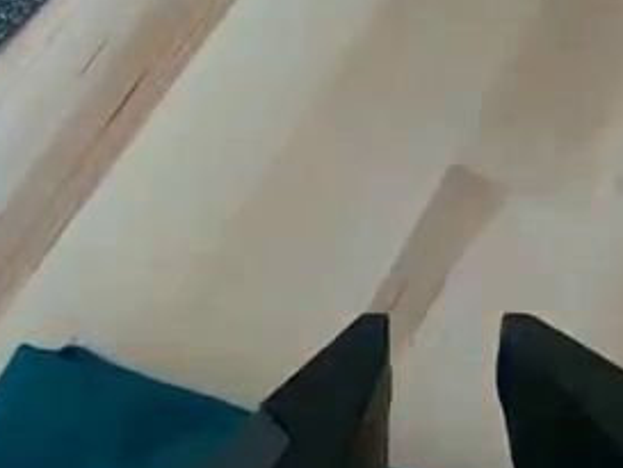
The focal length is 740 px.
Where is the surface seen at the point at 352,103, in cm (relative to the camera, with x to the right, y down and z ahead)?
(1.4, -4.2, 23.6)

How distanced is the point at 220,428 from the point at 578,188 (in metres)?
0.125

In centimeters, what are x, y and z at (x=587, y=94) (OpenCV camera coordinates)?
(8.8, -4.4, 22.8)

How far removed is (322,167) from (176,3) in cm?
8.2

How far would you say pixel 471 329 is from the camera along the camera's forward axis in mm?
206

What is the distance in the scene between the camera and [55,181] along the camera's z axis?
0.237 m

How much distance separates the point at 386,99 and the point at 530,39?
52 mm

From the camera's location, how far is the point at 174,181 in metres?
0.233

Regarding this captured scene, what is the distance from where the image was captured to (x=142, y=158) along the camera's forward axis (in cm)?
23.7

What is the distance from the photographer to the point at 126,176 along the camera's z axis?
9.27 inches

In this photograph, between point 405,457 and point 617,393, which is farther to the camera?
point 405,457

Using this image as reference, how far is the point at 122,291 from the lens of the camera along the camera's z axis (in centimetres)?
22.2

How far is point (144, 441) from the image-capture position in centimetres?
20.5

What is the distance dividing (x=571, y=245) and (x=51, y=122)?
6.62 inches

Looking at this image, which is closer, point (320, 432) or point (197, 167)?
point (320, 432)

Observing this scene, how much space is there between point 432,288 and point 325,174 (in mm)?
49

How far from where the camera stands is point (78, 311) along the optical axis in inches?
8.71

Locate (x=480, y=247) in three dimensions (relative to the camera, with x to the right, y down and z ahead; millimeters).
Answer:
(50, 4, 214)

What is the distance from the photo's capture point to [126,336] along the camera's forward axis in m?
0.217

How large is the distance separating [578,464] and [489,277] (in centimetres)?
13.9
